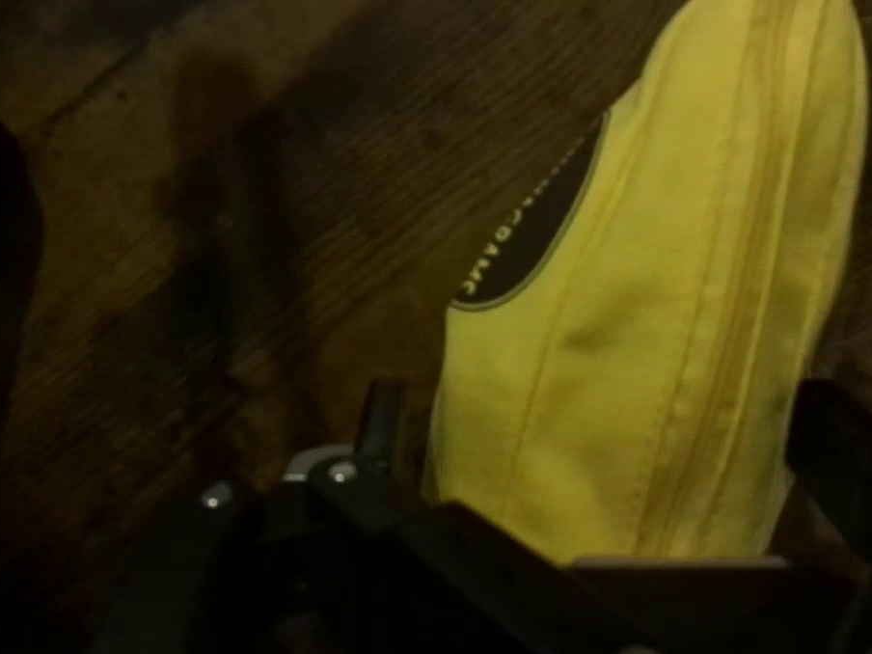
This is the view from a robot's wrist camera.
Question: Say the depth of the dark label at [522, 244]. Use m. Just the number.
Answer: 0.151

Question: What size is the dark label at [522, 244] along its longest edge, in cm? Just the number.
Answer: 4.3

